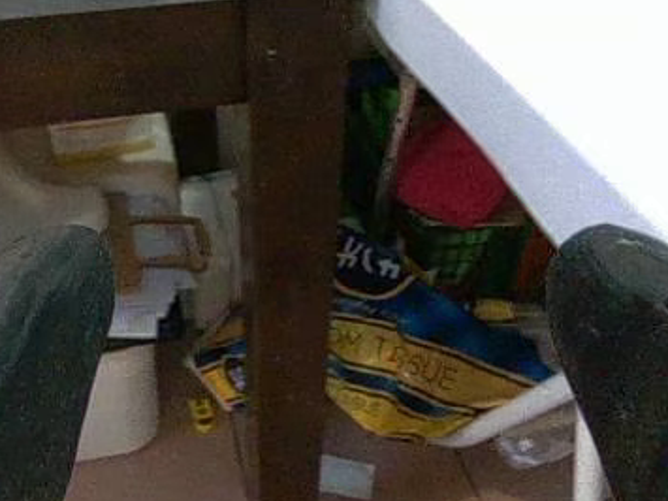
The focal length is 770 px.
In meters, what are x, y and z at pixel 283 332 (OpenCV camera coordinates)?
(-0.041, 0.064, 0.600)

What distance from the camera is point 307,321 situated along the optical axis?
597 millimetres

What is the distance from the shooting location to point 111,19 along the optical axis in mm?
386

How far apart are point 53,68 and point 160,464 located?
69.5 cm

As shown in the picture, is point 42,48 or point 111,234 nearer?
point 42,48

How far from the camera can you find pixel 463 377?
890 millimetres

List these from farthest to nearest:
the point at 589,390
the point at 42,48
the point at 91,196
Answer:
the point at 91,196
the point at 42,48
the point at 589,390

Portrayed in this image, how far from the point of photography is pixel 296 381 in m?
0.646

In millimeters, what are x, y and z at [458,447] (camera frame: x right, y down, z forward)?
(162, 260, 1028)

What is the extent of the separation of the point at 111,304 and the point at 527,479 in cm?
98.1

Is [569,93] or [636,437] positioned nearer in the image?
[636,437]

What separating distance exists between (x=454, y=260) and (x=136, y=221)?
0.411 metres

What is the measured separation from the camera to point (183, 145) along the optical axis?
3.654 feet

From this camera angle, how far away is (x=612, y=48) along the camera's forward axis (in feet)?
1.040

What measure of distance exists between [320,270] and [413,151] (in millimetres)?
451

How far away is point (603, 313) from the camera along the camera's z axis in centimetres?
9.1

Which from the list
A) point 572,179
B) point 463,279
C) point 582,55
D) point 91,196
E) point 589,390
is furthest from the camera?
point 463,279

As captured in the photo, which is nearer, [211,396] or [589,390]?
[589,390]

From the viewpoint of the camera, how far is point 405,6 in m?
0.379

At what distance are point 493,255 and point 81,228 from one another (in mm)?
953

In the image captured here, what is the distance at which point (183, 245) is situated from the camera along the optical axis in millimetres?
942

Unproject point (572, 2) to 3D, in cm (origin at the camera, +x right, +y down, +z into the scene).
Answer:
(10.9, -11.3, 35.2)
